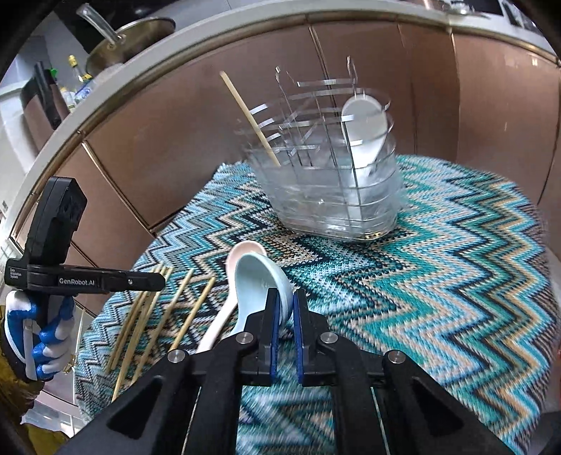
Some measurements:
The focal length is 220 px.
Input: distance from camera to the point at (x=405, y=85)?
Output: 0.470 m
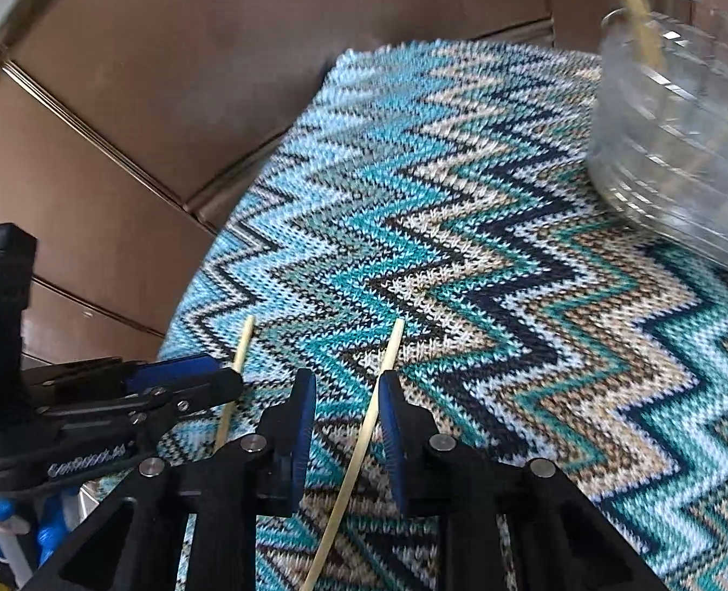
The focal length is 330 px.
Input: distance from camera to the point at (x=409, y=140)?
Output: 0.202 m
